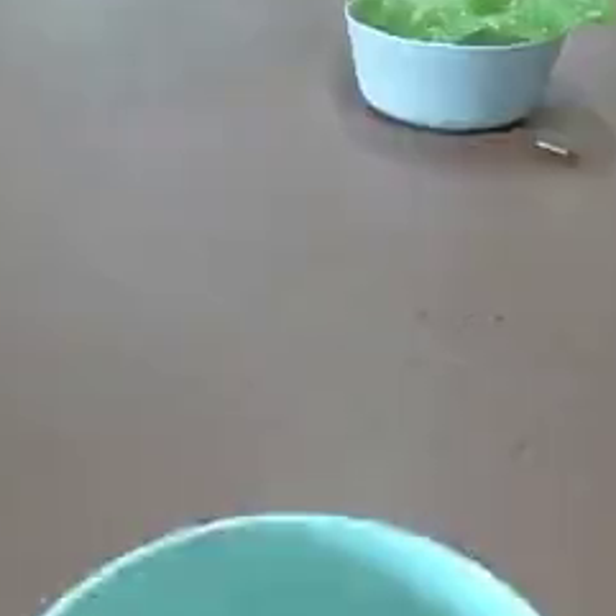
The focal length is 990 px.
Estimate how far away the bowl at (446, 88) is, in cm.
51.3
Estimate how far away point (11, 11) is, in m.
0.667
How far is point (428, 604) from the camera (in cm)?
14.1
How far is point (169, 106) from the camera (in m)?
0.528
